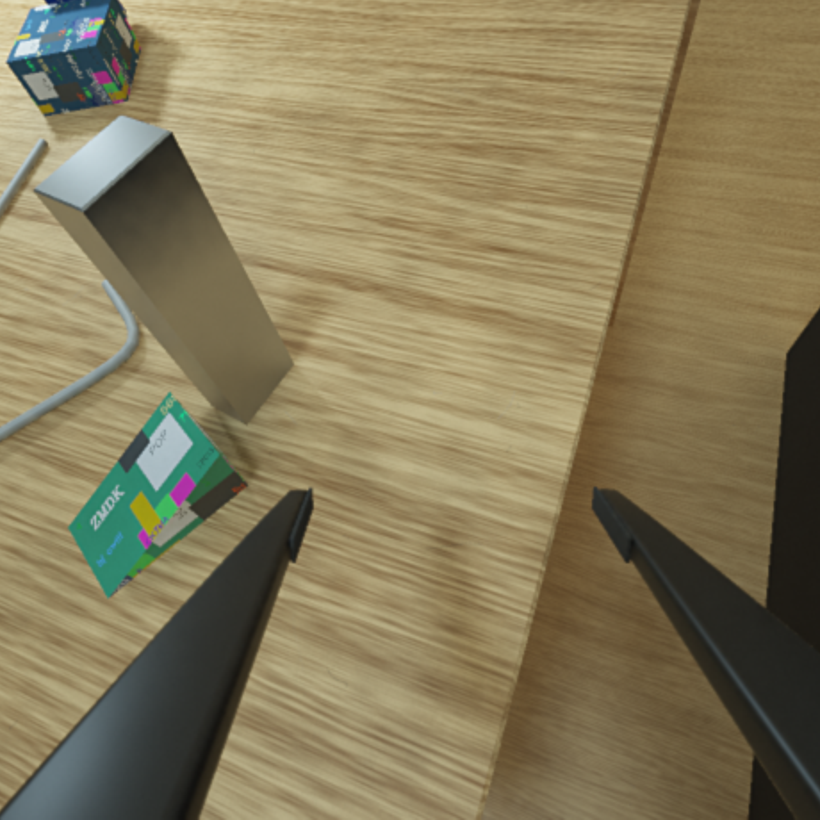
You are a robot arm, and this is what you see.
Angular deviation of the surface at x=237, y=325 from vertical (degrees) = 0
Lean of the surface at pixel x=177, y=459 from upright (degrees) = 66
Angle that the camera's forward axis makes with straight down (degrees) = 30
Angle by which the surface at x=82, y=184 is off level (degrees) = 0
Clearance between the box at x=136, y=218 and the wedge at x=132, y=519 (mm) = 12
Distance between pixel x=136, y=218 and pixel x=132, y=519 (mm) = 143
